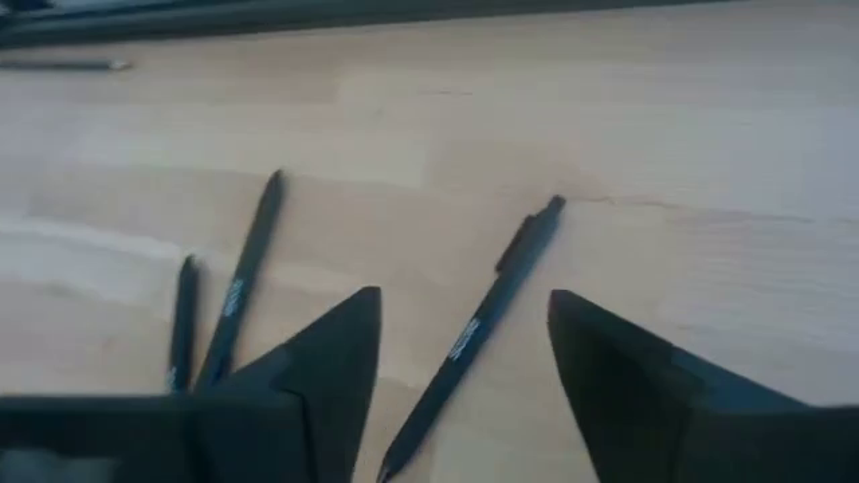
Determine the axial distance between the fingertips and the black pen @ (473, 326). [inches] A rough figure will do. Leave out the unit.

3

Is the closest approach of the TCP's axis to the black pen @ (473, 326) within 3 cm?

No

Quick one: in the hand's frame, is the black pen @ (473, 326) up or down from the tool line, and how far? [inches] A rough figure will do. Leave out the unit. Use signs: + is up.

-2

